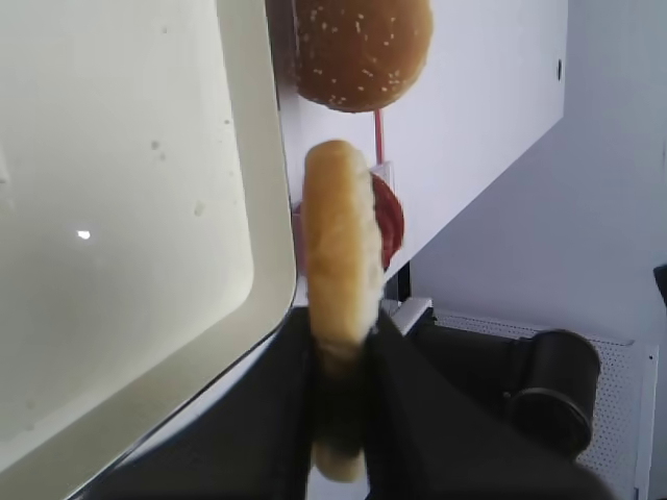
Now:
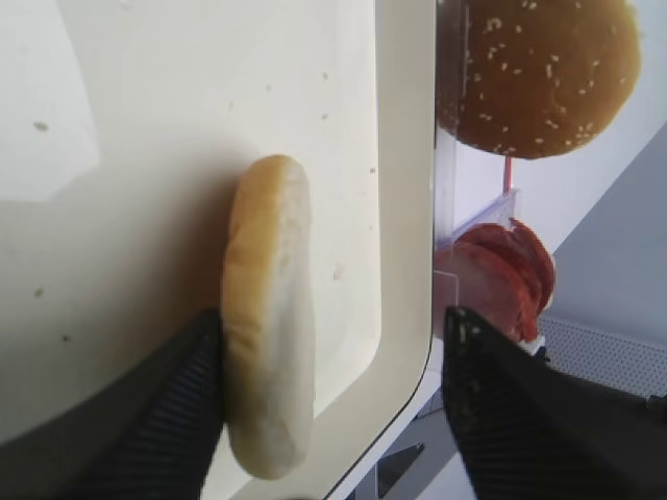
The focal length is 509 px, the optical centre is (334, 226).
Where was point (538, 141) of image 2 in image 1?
[360, 89]
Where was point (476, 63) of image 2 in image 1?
[303, 24]
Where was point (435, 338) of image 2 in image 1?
[300, 274]
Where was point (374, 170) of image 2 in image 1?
[229, 121]
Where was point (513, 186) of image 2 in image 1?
[386, 159]
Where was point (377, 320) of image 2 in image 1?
[249, 260]
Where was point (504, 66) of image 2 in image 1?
[324, 25]
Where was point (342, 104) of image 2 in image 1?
[186, 58]
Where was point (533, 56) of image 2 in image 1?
[344, 16]
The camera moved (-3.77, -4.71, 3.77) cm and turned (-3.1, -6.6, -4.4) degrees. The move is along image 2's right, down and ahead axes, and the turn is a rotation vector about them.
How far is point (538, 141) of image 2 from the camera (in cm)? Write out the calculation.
Same point in image 1: (360, 89)
Lens distortion: small
Without the rotation = (360, 89) rotated by (3.1, 6.6, 4.4) degrees = (432, 62)
Disparity in x = 432 - 538 = -106 px
Pixels from centre = 432 - 334 = 98 px
Depth = (focal length × move right - pixels from centre × move ahead) / disparity = (509 × (-3.77) - 98 × 3.77) / (-106) = (-1918.93 - 369.46) / (-106) = -2288.39 / (-106) = 21.6 cm
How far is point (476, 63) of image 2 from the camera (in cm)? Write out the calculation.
Same point in image 1: (303, 24)
Lens distortion: small
Without the rotation = (303, 24) rotated by (3.1, 6.6, 4.4) degrees = (379, -8)
Disparity in x = 379 - 476 = -97 px
Pixels from centre = 379 - 334 = 45 px
Depth = (focal length × move right - pixels from centre × move ahead) / disparity = (509 × (-3.77) - 45 × 3.77) / (-97) = (-1918.93 - 169.65) / (-97) = -2088.58 / (-97) = 21.5 cm
